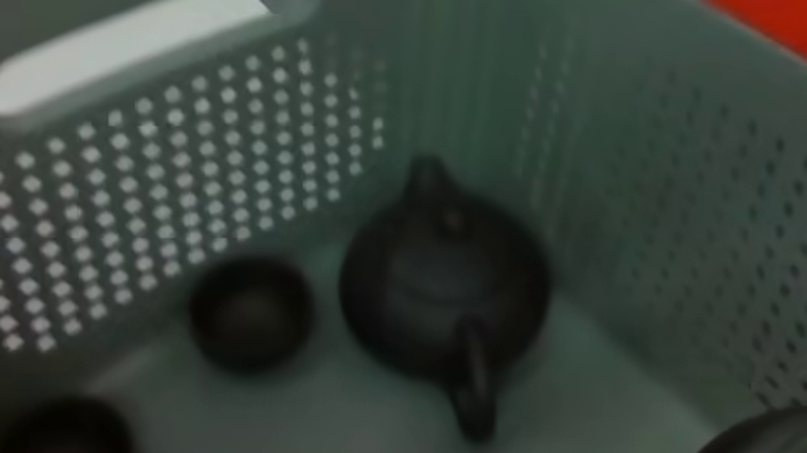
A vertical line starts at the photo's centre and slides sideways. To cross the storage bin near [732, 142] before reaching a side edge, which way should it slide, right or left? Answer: right
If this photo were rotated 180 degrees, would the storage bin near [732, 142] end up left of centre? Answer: yes
